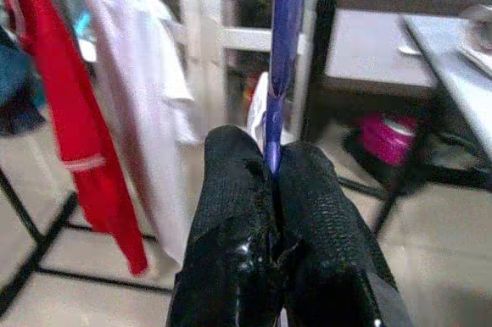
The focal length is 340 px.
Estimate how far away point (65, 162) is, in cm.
49.4
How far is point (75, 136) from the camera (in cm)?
48.7
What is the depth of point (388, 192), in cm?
68.8
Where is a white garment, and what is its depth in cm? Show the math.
Pixel: (485, 43)
Opposite edges: (486, 7), (486, 73)
Apparent span = 73 - 7 = 66 px
Actual span ≈ 7.2 cm
Distance = focal length * actual span / apparent span = 340 * 7.2 / 66 = 37.1 cm
